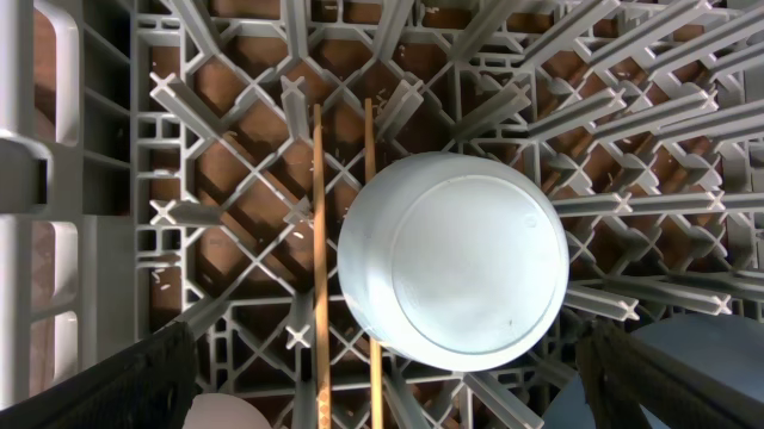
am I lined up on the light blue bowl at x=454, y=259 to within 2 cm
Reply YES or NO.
NO

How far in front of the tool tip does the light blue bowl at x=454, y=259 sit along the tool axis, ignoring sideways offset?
7.7 cm more.

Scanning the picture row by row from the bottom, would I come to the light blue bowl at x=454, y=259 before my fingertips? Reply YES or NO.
NO.

